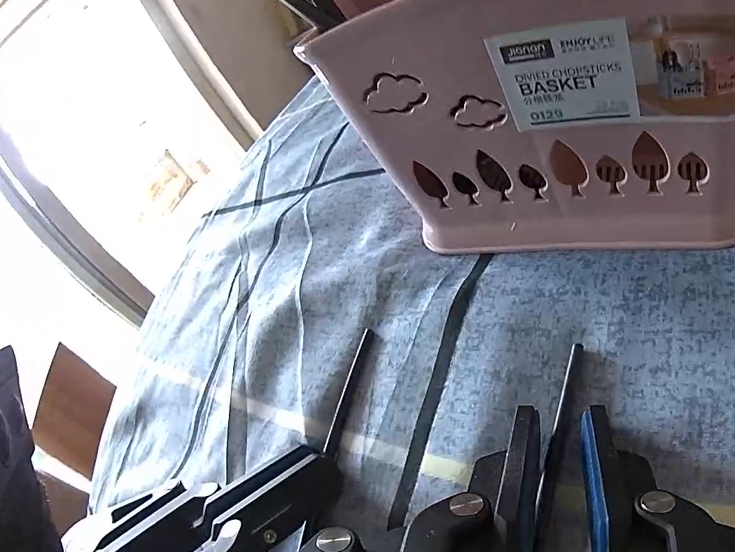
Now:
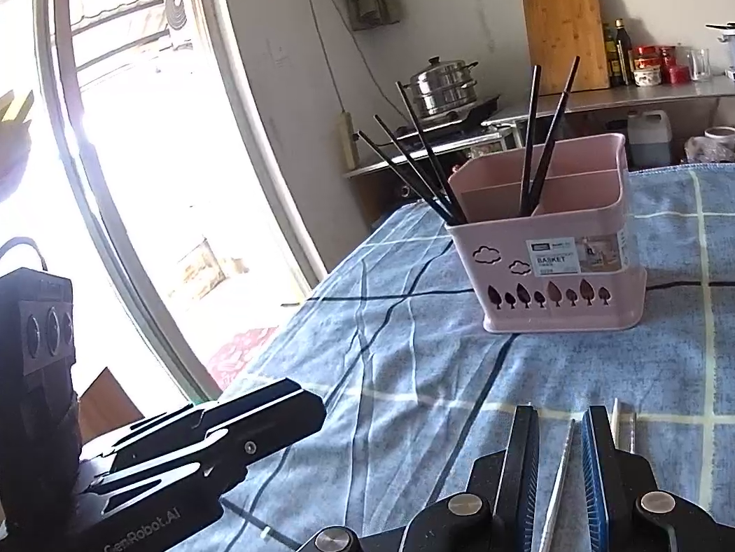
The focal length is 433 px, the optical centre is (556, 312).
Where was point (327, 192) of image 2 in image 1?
[269, 66]
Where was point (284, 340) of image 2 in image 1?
[170, 290]
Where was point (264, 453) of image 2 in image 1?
moved
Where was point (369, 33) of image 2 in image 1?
out of view
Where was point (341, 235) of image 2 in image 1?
hidden
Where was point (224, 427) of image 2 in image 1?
moved
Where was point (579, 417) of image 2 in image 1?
hidden
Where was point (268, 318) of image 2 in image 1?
hidden
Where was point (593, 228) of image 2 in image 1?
out of view
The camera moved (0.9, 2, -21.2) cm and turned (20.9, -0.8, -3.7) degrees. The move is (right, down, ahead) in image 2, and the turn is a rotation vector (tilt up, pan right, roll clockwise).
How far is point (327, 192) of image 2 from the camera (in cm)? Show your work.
In image 1: (269, 66)
Lens distortion: too large to triangulate
Depth by eye ≈ 144.8 cm
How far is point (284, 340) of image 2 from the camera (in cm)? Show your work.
In image 1: (170, 290)
Lens distortion: too large to triangulate
Depth by eye ≈ 47.9 cm
